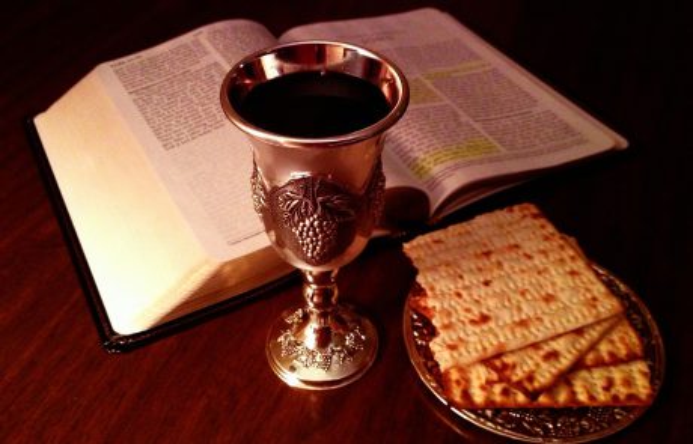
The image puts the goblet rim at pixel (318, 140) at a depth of 0.376 m.
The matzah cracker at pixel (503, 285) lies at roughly 0.463 m from the camera.
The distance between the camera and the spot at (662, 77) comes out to 0.655 m.
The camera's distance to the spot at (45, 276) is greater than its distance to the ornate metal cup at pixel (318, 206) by 0.094 m.
